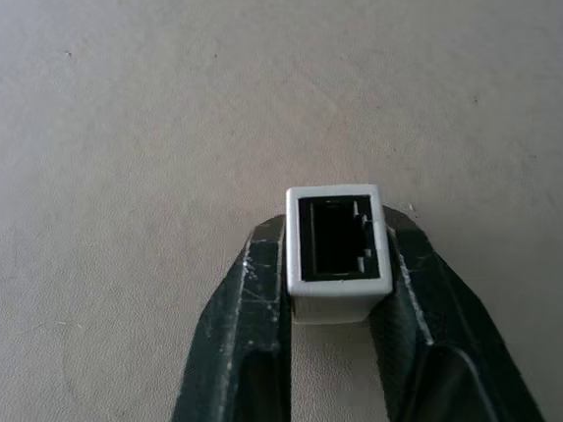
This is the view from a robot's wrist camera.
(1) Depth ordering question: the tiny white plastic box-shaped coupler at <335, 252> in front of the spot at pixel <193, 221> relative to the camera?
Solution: Yes
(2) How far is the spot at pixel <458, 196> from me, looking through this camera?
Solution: Approximately 10.6 cm.
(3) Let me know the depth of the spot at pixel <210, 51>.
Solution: Around 14.3 cm.
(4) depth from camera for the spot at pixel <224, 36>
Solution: Around 14.6 cm.
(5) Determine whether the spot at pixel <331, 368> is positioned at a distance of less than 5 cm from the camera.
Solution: No
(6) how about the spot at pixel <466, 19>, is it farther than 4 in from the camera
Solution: Yes
